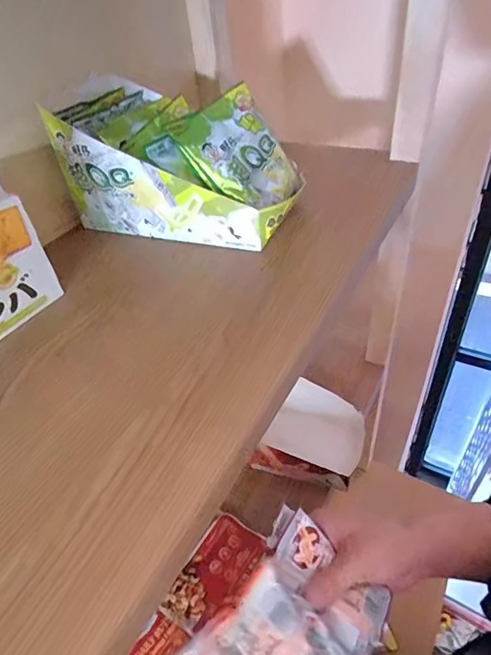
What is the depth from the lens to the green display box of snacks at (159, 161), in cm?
41.6
